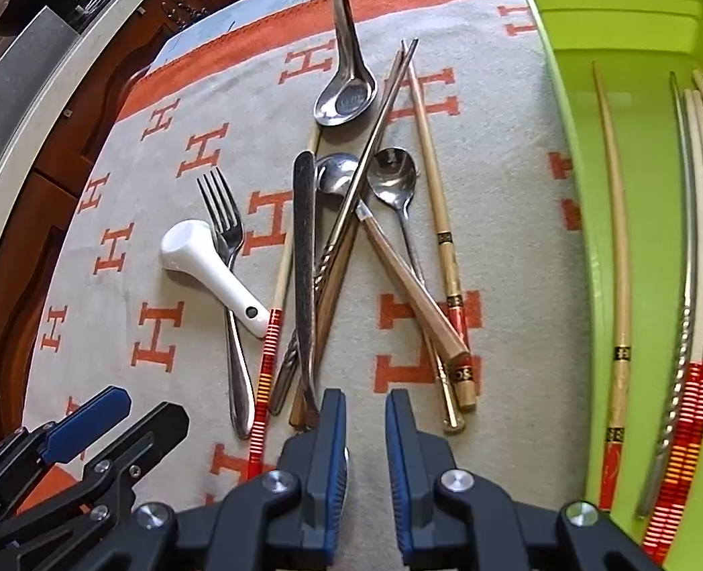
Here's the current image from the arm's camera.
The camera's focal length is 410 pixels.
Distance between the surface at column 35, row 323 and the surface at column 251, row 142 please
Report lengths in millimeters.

390

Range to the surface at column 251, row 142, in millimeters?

275

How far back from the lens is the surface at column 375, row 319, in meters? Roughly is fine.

0.19

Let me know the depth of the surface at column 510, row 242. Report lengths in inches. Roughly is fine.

7

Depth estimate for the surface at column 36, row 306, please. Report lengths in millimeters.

413

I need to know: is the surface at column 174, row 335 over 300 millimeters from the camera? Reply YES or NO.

NO.

